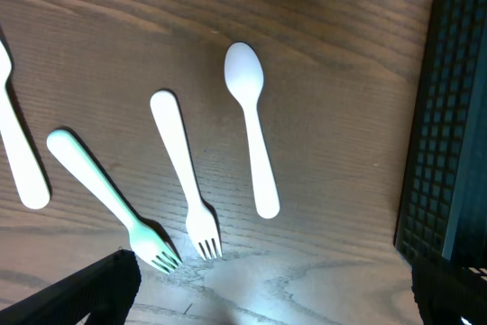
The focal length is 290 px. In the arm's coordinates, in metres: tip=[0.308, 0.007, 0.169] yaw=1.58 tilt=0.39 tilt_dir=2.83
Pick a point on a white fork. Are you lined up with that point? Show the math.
White fork: at (201, 225)
Spot straight below the gripper: (244, 181)
Offset right in the picture ≈ -0.039 m
Offset up in the picture ≈ -0.040 m
Picture right, in the arm's axes = (cos(yaw), sin(yaw)) = (cos(1.58), sin(1.58)) = (-0.009, 1.000)
Picture up, in the arm's axes = (-sin(yaw), cos(yaw)) = (-1.000, -0.009)
Move = offset right * picture right + offset up * picture up = -0.039 * (-0.009, 1.000) + (-0.040) * (-1.000, -0.009) = (0.040, -0.039) m
New position = tip + move = (0.308, 0.007) + (0.040, -0.039) = (0.348, -0.032) m
Distance to move = sqrt(0.040^2 + (-0.039)^2) = 0.056 m
Lined up (within 0.02 m)? 0.056 >= 0.02, so no
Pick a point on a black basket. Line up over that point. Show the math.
Black basket: at (478, 210)
Spot straight below the gripper: (244, 181)
Offset right in the picture ≈ 0.241 m
Offset up in the picture ≈ -0.031 m
Picture right, in the arm's axes = (cos(yaw), sin(yaw)) = (cos(1.58), sin(1.58)) = (-0.009, 1.000)
Picture up, in the arm's axes = (-sin(yaw), cos(yaw)) = (-1.000, -0.009)
Move = offset right * picture right + offset up * picture up = 0.241 * (-0.009, 1.000) + (-0.031) * (-1.000, -0.009) = (0.029, 0.241) m
New position = tip + move = (0.308, 0.007) + (0.029, 0.241) = (0.337, 0.248) m
Distance to move = sqrt(0.029^2 + 0.241^2) = 0.243 m
Lined up to begin with (within 0.02 m)? 0.243 >= 0.02, so no
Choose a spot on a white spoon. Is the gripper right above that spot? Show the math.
White spoon: at (243, 70)
Spot straight below the gripper: (244, 181)
Offset right in the picture ≈ -0.001 m
Offset up in the picture ≈ 0.100 m
Picture right, in the arm's axes = (cos(yaw), sin(yaw)) = (cos(1.58), sin(1.58)) = (-0.009, 1.000)
Picture up, in the arm's axes = (-sin(yaw), cos(yaw)) = (-1.000, -0.009)
Move = offset right * picture right + offset up * picture up = -0.001 * (-0.009, 1.000) + 0.100 * (-1.000, -0.009) = (-0.100, -0.002) m
New position = tip + move = (0.308, 0.007) + (-0.100, -0.002) = (0.208, 0.005) m
Distance to move = sqrt((-0.100)^2 + (-0.002)^2) = 0.100 m
Lined up (within 0.02 m)? 0.100 >= 0.02, so no
